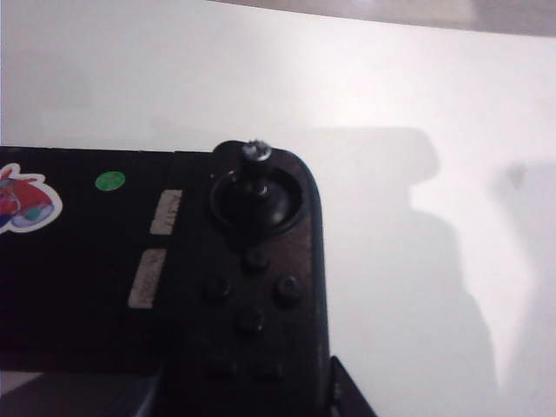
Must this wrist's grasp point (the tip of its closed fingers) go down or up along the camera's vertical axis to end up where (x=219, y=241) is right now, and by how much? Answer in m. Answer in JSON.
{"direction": "up", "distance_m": 0.027}

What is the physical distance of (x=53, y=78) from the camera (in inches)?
8.20

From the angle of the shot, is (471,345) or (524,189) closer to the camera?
(471,345)

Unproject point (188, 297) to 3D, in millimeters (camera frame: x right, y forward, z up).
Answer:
(-24, 102, -23)

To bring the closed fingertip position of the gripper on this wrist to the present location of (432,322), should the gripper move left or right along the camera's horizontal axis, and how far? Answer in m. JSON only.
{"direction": "right", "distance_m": 0.061}

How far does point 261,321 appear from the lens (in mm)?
96

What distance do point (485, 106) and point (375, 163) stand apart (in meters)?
0.071

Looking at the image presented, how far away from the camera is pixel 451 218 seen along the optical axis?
0.163m

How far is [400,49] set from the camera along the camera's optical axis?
227 millimetres

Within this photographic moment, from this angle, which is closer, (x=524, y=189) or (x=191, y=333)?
(x=191, y=333)

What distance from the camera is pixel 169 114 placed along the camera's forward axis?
0.640 ft

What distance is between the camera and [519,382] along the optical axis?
12.8cm

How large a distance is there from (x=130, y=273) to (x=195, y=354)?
0.038 metres

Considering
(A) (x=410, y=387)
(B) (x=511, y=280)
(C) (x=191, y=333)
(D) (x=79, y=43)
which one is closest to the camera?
(C) (x=191, y=333)

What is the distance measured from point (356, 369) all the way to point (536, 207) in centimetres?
10.4

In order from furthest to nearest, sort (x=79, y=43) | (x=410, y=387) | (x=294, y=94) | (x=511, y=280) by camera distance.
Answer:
(x=79, y=43)
(x=294, y=94)
(x=511, y=280)
(x=410, y=387)

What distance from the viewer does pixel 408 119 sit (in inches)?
7.66

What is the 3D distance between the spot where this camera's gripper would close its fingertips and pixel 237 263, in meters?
0.025

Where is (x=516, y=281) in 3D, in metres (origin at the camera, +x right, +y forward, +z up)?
(0.087, 0.147, -0.028)

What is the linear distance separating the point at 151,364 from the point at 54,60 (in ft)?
0.625

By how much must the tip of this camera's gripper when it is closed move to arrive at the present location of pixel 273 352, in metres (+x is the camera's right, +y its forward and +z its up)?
(0.007, -0.004, 0.004)

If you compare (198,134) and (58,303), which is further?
(198,134)

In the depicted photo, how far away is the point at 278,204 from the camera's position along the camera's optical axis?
0.385 feet

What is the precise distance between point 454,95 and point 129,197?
16.6 centimetres

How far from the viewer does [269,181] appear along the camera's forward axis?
4.85 inches

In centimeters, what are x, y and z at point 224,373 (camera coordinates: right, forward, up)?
(-1.3, 8.8, -3.7)
